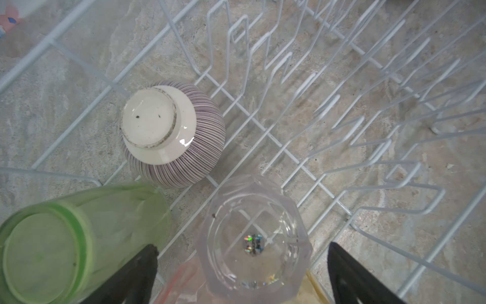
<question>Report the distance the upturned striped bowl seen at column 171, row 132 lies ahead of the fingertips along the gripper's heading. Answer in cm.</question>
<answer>~7.2 cm</answer>
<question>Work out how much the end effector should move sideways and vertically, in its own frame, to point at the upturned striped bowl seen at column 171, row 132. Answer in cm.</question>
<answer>5.4 cm left, 4.1 cm up</answer>
